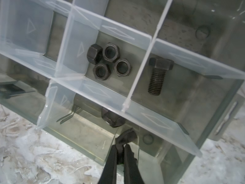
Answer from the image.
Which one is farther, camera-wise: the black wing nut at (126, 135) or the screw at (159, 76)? The screw.
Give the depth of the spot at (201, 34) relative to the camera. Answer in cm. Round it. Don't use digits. Twelve centimetres.
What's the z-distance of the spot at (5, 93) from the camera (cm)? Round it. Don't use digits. Fourteen centimetres.
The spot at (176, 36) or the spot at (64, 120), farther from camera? The spot at (64, 120).
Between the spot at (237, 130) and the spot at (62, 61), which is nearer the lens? The spot at (62, 61).
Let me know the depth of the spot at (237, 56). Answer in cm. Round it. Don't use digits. Twelve centimetres.
